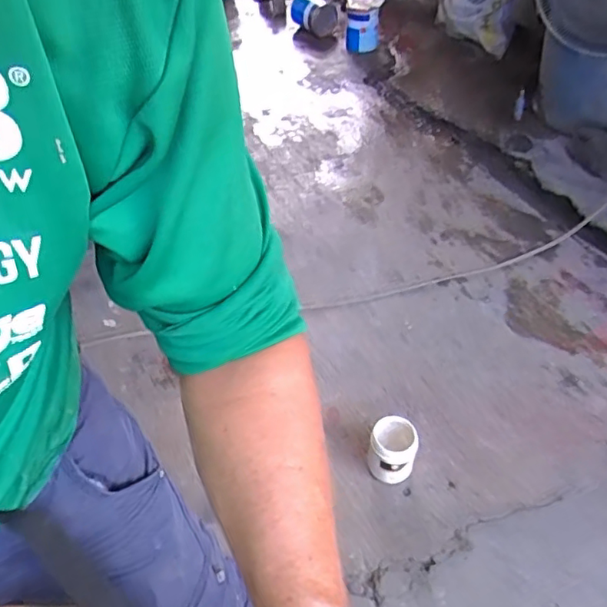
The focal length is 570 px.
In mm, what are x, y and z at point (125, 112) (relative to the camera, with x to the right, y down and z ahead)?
(-69, -74, 222)

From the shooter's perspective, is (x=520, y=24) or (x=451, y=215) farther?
(x=520, y=24)

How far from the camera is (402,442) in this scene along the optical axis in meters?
1.29

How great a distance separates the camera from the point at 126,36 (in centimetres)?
20.6

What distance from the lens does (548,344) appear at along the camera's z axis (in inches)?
63.11

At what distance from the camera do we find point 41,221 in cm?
23.9

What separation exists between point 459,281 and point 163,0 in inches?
64.83

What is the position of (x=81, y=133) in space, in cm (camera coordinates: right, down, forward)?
(-8.7, -6.6, 22.2)

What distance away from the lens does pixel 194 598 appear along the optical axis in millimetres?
622

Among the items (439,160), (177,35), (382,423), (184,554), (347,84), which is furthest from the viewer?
(347,84)

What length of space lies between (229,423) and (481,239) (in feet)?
5.53

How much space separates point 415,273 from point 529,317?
0.36m

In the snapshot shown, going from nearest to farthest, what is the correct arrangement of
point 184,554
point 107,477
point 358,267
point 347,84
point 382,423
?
point 107,477
point 184,554
point 382,423
point 358,267
point 347,84

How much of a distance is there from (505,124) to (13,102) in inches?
92.39

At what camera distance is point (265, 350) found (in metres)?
0.36

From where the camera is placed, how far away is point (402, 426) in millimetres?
1292

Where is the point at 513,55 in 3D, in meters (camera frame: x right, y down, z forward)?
(0.884, -1.042, 2.402)

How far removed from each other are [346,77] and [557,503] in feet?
6.86

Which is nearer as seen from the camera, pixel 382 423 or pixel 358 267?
pixel 382 423

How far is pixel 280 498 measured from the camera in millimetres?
317

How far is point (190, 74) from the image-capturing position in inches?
8.87

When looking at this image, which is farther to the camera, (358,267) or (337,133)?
(337,133)
